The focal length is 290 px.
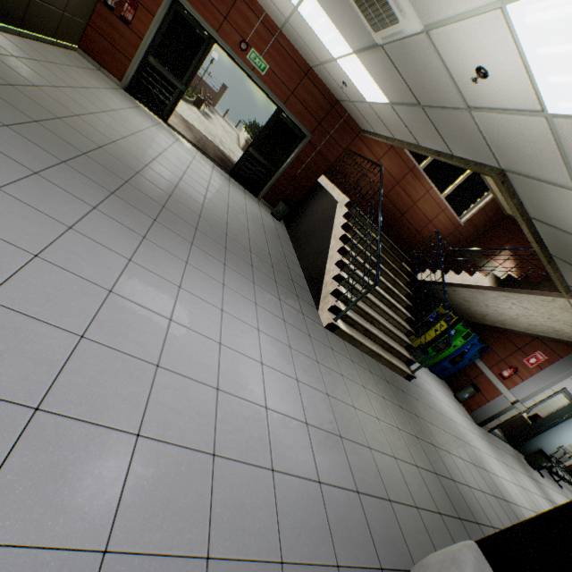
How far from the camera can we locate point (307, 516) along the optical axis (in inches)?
79.1

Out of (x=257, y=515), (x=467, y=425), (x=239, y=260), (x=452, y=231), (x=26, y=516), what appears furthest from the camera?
(x=452, y=231)

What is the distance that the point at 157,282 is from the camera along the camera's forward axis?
265 centimetres

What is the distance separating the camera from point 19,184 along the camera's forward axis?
232cm

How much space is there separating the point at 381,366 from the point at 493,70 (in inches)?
178

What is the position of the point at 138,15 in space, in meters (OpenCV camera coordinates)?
(-3.09, -5.65, 5.98)

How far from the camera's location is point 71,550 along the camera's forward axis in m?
1.14

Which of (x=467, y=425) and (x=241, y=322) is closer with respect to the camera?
(x=241, y=322)

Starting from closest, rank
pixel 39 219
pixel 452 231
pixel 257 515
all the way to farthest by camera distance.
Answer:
pixel 257 515 → pixel 39 219 → pixel 452 231

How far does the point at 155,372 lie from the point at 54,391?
573 millimetres

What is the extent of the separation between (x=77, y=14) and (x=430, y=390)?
10740 mm

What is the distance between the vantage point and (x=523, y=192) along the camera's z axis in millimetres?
3764

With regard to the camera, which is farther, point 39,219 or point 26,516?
point 39,219

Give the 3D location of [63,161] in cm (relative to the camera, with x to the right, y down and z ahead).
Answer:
(-231, -129, 297)

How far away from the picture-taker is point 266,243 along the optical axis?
234 inches

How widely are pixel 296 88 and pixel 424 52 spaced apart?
4864mm

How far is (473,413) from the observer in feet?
25.4

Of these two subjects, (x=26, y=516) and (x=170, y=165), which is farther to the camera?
(x=170, y=165)

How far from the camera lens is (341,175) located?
8438mm

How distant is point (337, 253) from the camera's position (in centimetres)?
565

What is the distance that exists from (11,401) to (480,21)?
3.91 metres

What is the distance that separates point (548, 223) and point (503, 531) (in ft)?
12.4

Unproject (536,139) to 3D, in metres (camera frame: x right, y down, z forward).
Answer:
(2.43, -1.42, 2.78)
